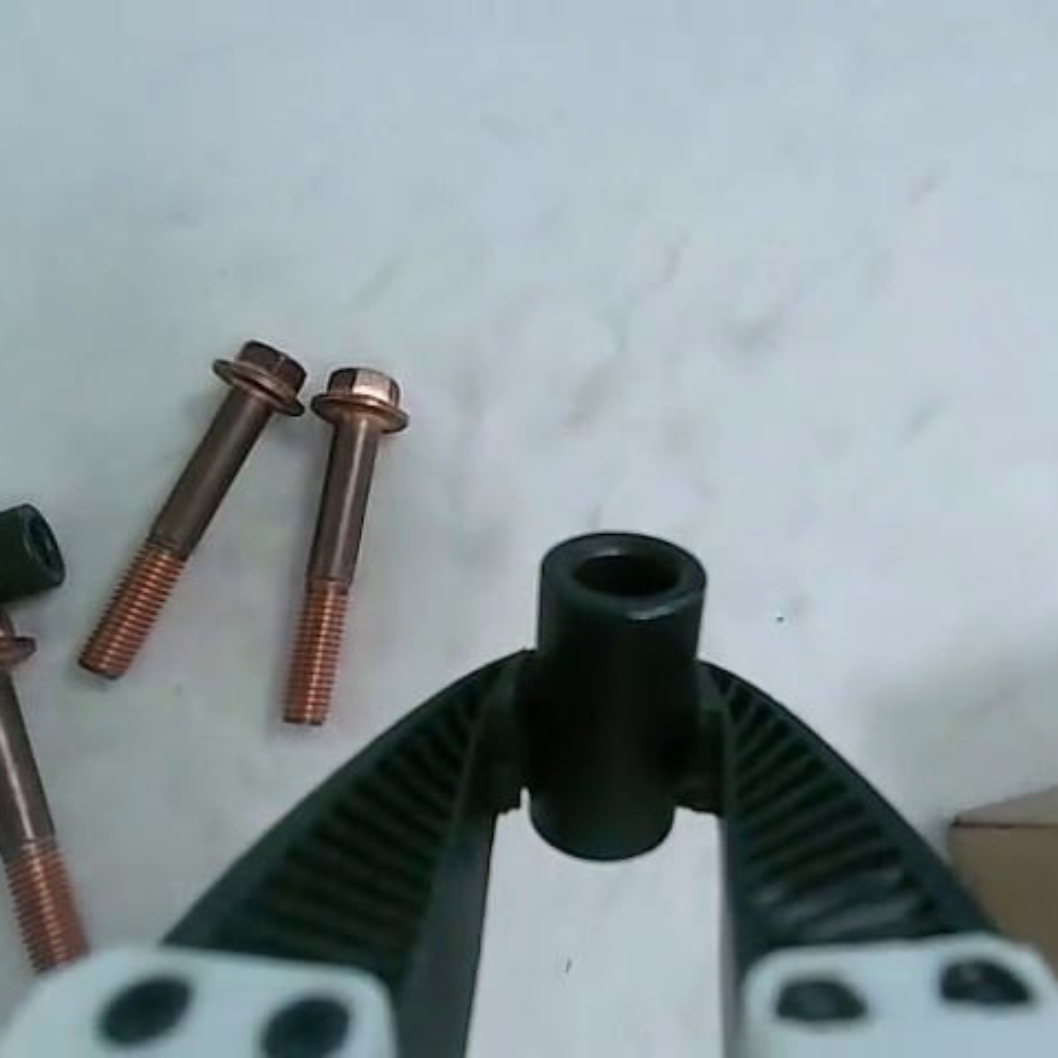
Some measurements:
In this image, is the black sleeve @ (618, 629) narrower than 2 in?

yep

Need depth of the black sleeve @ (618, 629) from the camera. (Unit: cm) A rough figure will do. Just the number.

11

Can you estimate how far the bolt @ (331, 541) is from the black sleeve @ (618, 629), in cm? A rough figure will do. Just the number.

11

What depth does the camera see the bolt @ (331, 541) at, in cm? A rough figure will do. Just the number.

20

